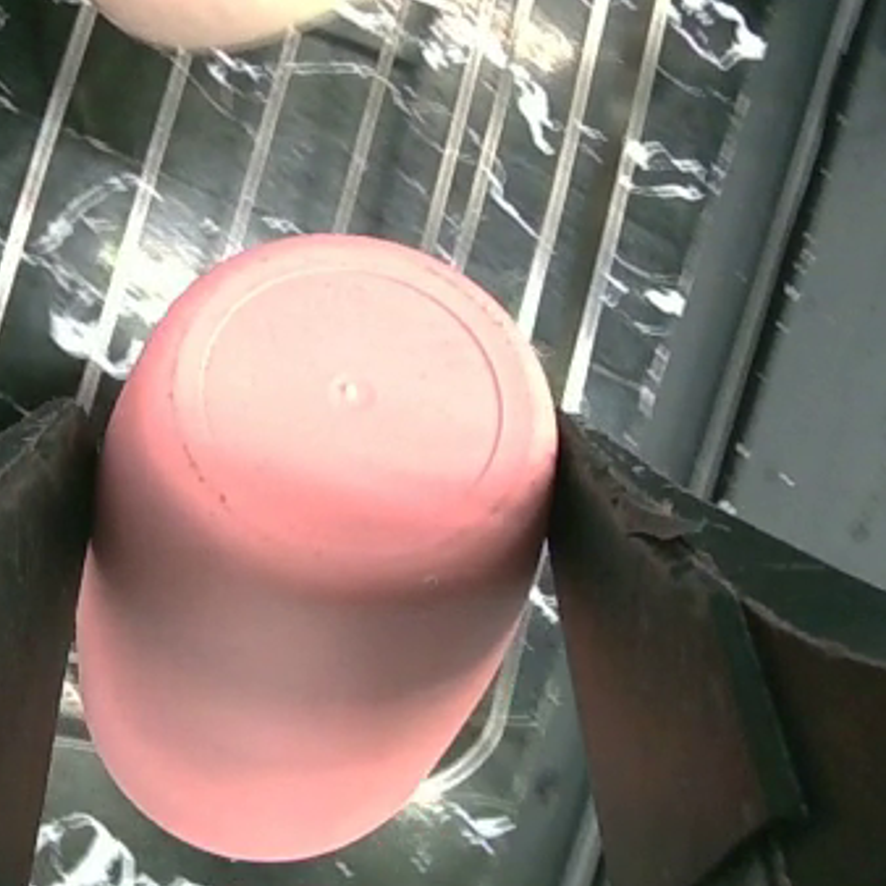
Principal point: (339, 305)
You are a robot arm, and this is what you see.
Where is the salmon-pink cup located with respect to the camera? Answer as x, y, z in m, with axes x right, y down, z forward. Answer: (-0.001, 0.025, 0.111)
